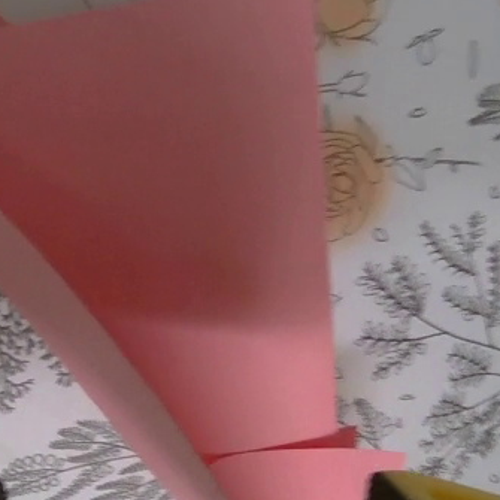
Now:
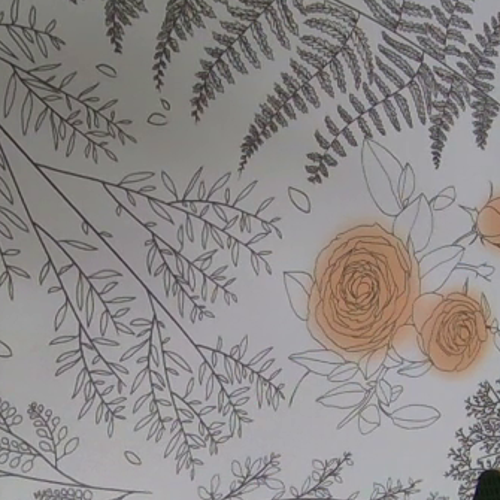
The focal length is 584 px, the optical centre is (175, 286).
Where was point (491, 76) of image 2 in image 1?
out of view
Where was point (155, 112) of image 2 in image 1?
out of view
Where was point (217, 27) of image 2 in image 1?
out of view
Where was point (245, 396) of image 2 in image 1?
out of view
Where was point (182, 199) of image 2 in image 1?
out of view
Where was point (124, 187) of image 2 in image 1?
out of view
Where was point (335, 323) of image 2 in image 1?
out of view
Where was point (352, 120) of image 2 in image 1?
out of view
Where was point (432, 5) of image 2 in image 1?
out of view
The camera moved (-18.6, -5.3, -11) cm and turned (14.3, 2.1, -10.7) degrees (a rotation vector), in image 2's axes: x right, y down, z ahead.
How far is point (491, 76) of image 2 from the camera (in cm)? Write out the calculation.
In image 1: out of view, so can't triangulate
Depth by eye ≈ 18.3 cm
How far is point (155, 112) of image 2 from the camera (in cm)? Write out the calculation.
In image 1: out of view, so can't triangulate
Depth by eye ≈ 14.6 cm
